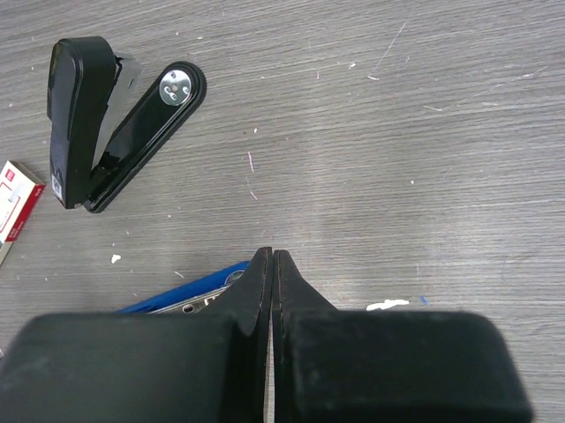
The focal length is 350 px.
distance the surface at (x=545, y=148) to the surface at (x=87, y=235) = 37.0 centimeters
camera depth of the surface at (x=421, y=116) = 24.5 centimeters
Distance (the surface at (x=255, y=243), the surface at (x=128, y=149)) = 13.6 centimeters
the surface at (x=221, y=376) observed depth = 3.9 centimeters
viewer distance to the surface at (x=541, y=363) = 23.4 centimeters
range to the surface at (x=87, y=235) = 31.8 centimeters
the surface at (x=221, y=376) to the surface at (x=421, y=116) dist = 25.0 centimeters
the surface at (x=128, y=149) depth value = 29.5 centimeters
